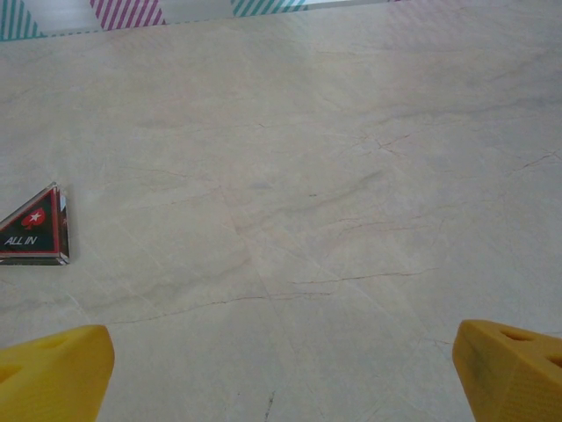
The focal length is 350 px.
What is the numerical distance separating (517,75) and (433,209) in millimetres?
173

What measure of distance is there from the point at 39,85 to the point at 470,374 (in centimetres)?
42.5

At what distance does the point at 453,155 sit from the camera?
0.24m

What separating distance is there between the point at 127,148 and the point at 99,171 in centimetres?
2.8

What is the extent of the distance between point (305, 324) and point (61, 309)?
0.438 feet

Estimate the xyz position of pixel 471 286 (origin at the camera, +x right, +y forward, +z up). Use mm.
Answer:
(101, 178, -39)

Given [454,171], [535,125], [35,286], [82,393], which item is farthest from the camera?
[535,125]

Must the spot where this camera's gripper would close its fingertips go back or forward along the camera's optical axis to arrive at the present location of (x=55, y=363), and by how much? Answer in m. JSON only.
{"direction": "back", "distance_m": 0.020}

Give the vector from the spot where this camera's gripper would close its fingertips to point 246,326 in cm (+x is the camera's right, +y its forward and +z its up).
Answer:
(-1.7, 8.0, -2.2)

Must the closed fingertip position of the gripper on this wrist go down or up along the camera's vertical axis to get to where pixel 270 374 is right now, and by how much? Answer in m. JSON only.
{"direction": "down", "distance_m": 0.040}

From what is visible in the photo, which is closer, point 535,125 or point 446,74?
point 535,125

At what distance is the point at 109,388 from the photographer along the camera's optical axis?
16.2 cm

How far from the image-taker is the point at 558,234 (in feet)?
0.63

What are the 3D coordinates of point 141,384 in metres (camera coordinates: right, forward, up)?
(-0.064, 0.161, -0.081)

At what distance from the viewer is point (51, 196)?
0.23m

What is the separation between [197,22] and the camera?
1.333 ft

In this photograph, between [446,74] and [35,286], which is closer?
[35,286]

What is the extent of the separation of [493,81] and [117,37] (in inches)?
15.61

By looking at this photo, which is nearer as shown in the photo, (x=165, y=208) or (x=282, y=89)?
(x=165, y=208)

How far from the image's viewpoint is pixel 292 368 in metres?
0.16

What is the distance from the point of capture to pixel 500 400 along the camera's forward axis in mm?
76

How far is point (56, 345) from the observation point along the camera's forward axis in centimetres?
7.9

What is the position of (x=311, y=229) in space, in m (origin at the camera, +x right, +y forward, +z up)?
(0.020, 0.207, -0.010)

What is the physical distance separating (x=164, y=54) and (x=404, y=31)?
24.8 cm

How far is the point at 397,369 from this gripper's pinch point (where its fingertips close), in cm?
9.0

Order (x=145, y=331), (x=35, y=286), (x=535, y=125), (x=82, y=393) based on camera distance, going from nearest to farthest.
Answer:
(x=82, y=393)
(x=145, y=331)
(x=35, y=286)
(x=535, y=125)

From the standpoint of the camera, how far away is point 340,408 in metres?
0.15
